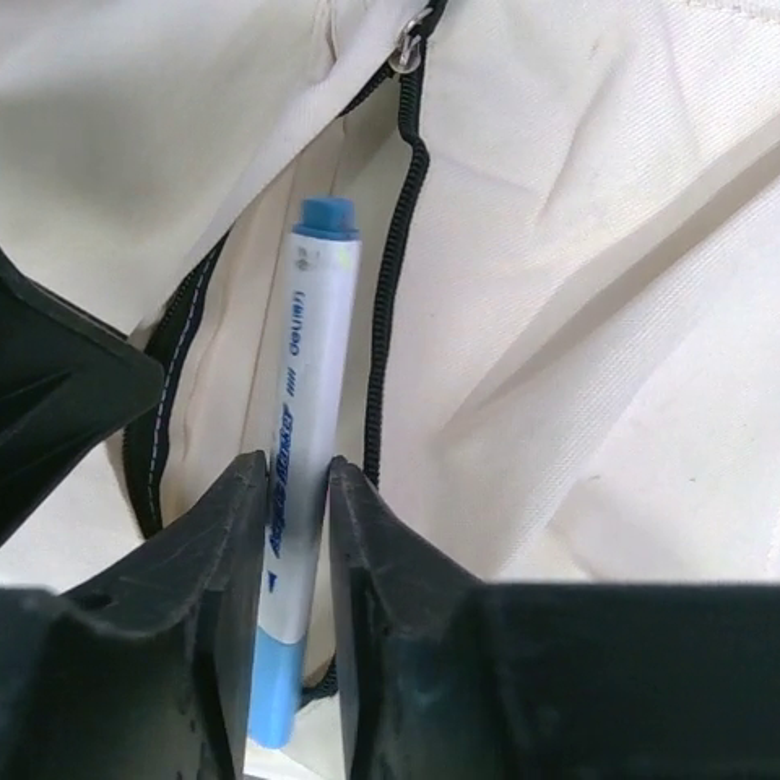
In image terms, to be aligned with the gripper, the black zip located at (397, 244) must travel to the left.
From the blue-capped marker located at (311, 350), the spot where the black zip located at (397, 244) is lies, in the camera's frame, 2 cm to the right, 3 cm up and 4 cm forward.
